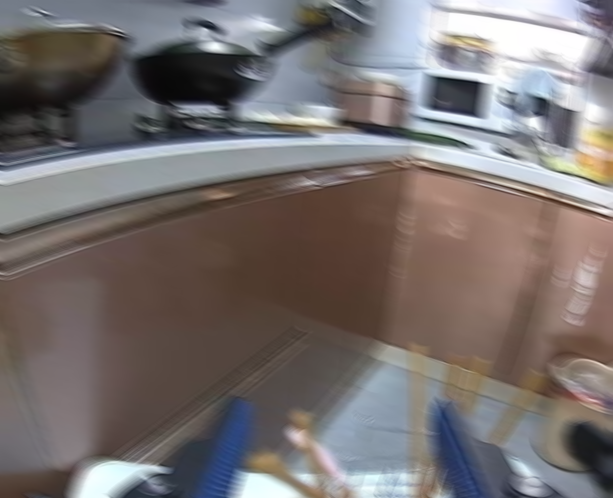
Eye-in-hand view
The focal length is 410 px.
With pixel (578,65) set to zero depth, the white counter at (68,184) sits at -102.9cm.
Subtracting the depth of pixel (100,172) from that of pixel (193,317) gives 17.9cm.
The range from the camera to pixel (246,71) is 74.1cm.
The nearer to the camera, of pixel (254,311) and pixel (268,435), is pixel (254,311).
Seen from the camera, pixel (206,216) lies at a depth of 52.1cm.
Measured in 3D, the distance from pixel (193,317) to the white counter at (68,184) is 26.8cm.
